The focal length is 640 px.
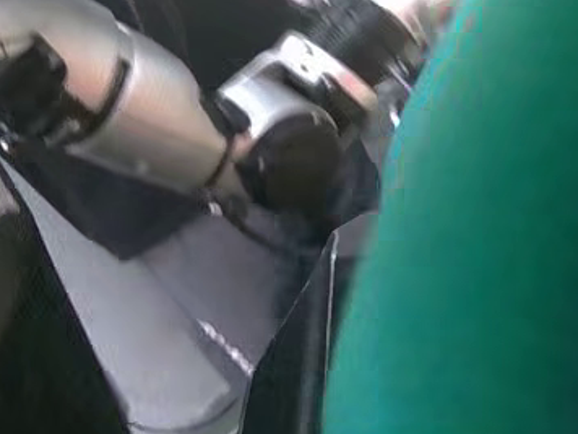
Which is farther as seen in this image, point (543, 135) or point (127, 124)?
point (127, 124)

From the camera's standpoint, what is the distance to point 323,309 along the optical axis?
0.082 meters

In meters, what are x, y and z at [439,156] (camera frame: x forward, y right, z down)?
(0.062, 0.015, -0.006)

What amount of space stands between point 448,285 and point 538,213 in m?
0.011

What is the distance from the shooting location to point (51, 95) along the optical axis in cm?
28.7

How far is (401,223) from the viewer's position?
0.216 feet

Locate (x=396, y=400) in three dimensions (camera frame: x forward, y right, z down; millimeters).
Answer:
(65, 11, 19)

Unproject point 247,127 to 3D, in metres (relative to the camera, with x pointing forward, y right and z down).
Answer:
(0.347, -0.021, -0.048)

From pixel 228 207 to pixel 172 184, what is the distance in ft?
0.109

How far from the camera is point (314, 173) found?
1.204 ft

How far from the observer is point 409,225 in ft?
0.213

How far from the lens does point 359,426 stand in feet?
0.222

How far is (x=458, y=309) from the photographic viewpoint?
0.197 feet

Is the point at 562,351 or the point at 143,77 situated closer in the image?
the point at 562,351

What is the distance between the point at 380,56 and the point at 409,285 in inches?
12.26

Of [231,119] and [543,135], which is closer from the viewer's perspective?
[543,135]

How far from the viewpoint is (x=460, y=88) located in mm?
60

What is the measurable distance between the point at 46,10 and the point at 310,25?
0.481 feet

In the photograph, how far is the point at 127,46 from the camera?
31.2cm

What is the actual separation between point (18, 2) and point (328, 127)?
0.163 m
